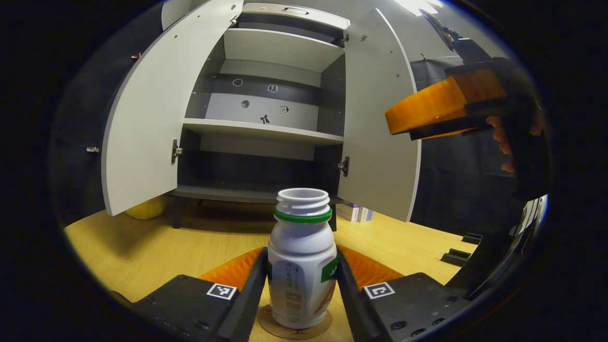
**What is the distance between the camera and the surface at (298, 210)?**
approx. 8.9 cm

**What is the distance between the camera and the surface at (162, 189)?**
approx. 24.5 cm

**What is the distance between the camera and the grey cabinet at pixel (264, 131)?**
approx. 42.5 cm

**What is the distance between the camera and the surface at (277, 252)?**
approx. 9.4 cm

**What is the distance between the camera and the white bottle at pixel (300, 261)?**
approx. 8.7 cm

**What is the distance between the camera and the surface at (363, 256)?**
approx. 10.9 cm

